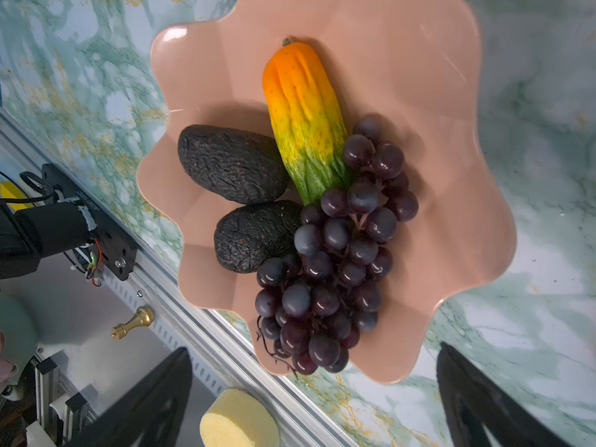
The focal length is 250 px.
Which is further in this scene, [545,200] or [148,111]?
[148,111]

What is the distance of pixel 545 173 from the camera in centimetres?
14.5

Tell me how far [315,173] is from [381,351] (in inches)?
4.63

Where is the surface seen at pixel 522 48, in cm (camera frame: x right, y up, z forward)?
(13.1, 9.6, 13.5)

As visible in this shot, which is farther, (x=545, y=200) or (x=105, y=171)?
(x=105, y=171)

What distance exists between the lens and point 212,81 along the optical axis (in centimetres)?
18.6

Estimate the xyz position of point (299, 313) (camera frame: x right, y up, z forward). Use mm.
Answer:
(2, -50, 149)

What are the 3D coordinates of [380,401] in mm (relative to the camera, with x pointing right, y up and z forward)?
(84, -167, 248)

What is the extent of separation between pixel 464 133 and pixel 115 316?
1.766ft

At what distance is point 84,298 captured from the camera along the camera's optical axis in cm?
47.5

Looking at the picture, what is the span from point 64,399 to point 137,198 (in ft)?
2.05

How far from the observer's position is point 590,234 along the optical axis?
143mm

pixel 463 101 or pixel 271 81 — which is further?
pixel 271 81

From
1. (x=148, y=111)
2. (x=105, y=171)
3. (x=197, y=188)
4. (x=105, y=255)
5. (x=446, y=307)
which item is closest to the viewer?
(x=446, y=307)

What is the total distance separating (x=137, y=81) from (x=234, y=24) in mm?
182

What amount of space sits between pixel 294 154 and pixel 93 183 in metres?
0.36

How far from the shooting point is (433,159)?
0.461ft

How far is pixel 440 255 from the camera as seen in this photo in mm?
144

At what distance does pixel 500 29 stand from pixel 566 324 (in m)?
0.19

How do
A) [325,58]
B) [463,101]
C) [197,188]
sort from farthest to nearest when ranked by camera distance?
[197,188]
[325,58]
[463,101]

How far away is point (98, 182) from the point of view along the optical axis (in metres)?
0.36

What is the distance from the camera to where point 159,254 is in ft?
1.13

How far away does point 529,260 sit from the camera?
16.1cm
